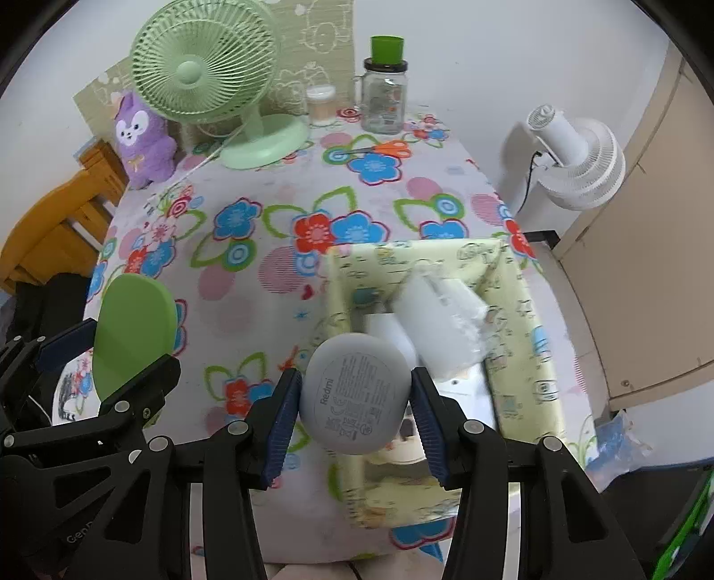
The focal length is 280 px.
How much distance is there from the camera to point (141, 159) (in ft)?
1.147

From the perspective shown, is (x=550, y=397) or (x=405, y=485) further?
(x=405, y=485)

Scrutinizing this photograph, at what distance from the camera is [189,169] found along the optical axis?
16.55 inches

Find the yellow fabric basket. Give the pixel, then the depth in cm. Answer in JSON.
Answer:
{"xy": [522, 312], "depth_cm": 18.5}

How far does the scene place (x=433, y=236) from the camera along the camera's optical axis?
32.6cm

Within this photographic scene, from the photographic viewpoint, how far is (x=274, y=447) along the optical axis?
72 mm

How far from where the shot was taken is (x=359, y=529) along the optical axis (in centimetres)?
19.6

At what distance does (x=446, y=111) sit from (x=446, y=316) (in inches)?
23.75

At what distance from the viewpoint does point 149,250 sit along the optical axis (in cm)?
34.0

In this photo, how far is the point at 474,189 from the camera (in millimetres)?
364

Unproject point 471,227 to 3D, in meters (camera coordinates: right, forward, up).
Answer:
(0.155, 0.332, 0.104)

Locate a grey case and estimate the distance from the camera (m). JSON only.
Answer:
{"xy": [355, 392], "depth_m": 0.105}

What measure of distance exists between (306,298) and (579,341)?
51.80 inches

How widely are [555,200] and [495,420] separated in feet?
2.046

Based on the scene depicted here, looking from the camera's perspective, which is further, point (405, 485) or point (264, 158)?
point (264, 158)

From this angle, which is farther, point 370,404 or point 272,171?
point 272,171

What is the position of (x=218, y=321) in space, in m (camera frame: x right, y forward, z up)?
(-0.156, 0.288, -0.018)

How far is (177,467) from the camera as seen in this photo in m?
0.057

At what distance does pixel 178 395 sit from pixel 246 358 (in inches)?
3.87
